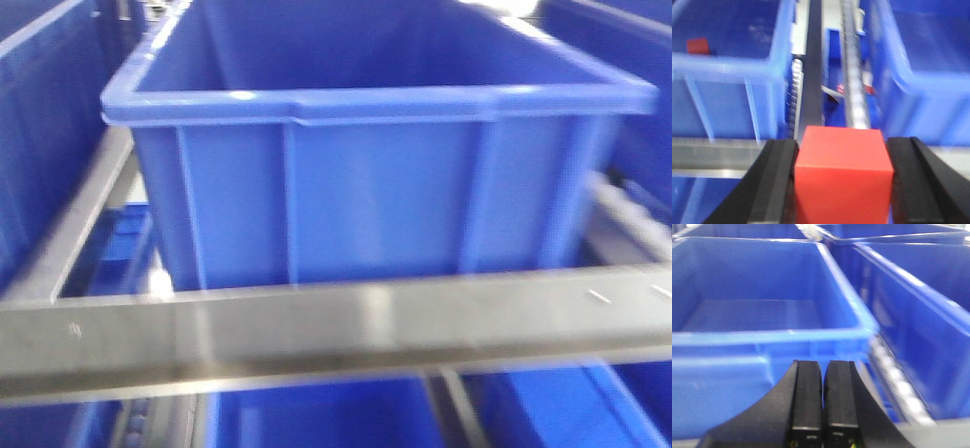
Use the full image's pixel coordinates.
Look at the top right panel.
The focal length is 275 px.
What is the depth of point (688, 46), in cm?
53.2
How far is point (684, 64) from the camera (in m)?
0.329
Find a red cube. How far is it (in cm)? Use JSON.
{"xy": [844, 177], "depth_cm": 9.4}
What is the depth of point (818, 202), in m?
0.098
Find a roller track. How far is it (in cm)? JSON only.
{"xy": [849, 68], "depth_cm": 61.4}
